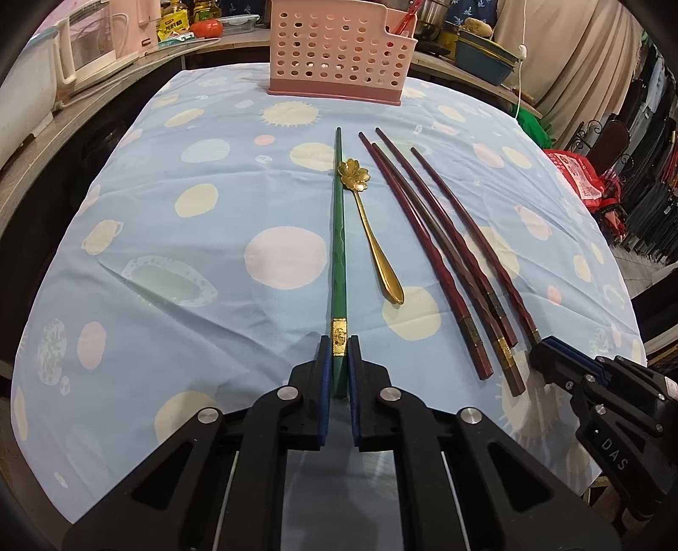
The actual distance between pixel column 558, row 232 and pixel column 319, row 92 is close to 13.5 inches.
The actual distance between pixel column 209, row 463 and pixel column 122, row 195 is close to 9.0 inches.
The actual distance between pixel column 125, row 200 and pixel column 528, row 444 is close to 13.7 inches.
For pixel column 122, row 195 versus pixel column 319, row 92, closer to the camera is pixel column 122, row 195.
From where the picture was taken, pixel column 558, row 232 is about 8.4 inches away.
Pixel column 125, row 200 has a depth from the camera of 6.3 inches.
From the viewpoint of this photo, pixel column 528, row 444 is 4.1 inches away.
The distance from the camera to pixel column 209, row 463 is 1.8 inches.
